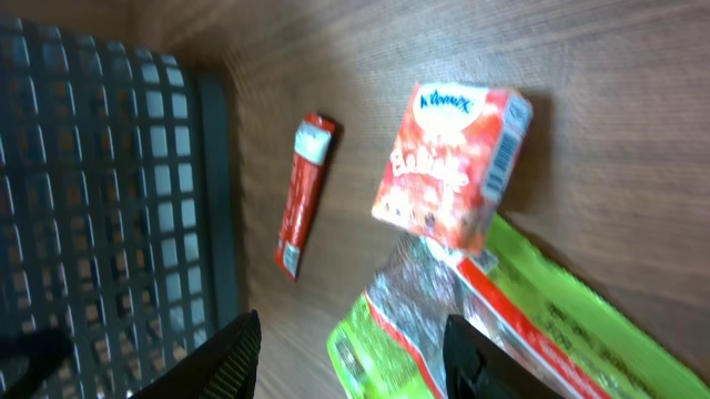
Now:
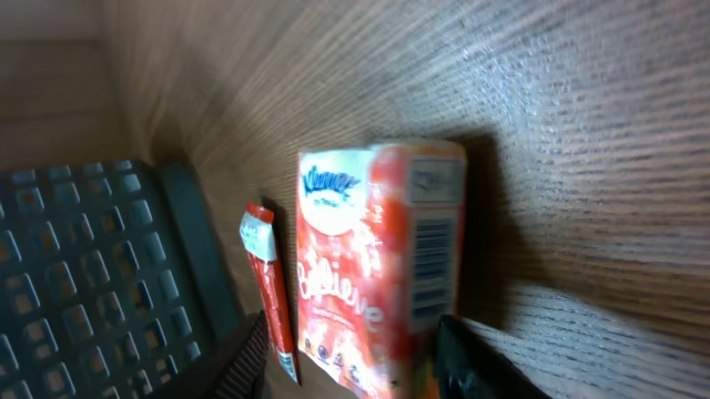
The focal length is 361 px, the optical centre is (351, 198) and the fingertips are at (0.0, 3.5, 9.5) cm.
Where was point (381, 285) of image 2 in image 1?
[473, 163]
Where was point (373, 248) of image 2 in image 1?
[474, 142]
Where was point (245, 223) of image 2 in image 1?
[303, 129]
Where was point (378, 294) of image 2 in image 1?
[470, 169]
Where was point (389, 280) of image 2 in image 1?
[481, 161]
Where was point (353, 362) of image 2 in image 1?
[429, 214]
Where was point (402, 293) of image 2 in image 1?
[485, 171]
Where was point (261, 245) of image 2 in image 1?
[314, 149]
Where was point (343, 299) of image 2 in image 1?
[431, 175]
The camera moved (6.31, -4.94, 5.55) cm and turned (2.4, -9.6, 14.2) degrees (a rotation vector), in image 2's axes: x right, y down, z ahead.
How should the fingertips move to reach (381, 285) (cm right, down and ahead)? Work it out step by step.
In image 1: (473, 163)
Lens distortion: small
Corrected for the turn = (473, 163) rotated by (-2.4, 9.6, -14.2) degrees = (532, 138)
Disparity in x = 532 - 381 = 151 px
Pixels from centre = 532 - 351 = 181 px
Depth = (focal length * move right - pixels from centre * move ahead) / disparity = (361 * 6.31 - 181 * 5.55) / 151 = (2277.91 - 1004.55) / 151 = 1273.36 / 151 = 8.4 cm
Right of the camera = (x - centre x) * depth / focal length = (381 - 351) * 8.4 / 361 = 0.7 cm
Down from the camera = (y - centre y) * depth / focal length = (285 - 198) * 8.4 / 361 = 2.0 cm
From the fingertips = (right, down, depth) - fingertips = (0.7, 2.0, 8.4) - (0.0, 3.5, 9.5) = (0.7, -1.5, -1.1) cm
Between the fingers? maybe
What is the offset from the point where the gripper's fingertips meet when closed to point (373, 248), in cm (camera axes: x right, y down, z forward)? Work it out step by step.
In image 1: (474, 142)
Lens distortion: small
Corrected for the turn = (474, 142) rotated by (-2.4, 9.6, -14.2) degrees = (527, 116)
Disparity in x = 527 - 373 = 154 px
Pixels from centre = 527 - 351 = 176 px
Depth = (focal length * move right - pixels from centre * move ahead) / disparity = (361 * 6.31 - 176 * 5.55) / 154 = (2277.91 - 976.8) / 154 = 1301.11 / 154 = 8.4 cm
Right of the camera = (x - centre x) * depth / focal length = (373 - 351) * 8.4 / 361 = 0.5 cm
Down from the camera = (y - centre y) * depth / focal length = (248 - 198) * 8.4 / 361 = 1.2 cm
From the fingertips = (right, down, depth) - fingertips = (0.5, 1.2, 8.4) - (0.0, 3.5, 9.5) = (0.5, -2.3, -1.1) cm
Between the fingers? no
